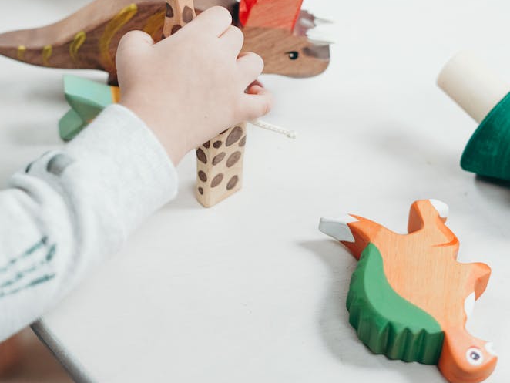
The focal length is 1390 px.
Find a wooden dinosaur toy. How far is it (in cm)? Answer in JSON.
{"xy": [175, 11], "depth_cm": 68.8}
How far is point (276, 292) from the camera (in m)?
0.67
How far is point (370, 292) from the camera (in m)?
0.64
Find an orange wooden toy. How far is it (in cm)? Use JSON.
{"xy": [417, 293], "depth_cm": 64.6}
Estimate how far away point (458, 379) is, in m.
0.63
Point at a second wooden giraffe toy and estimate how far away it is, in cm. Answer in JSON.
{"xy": [179, 11], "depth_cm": 68.7}
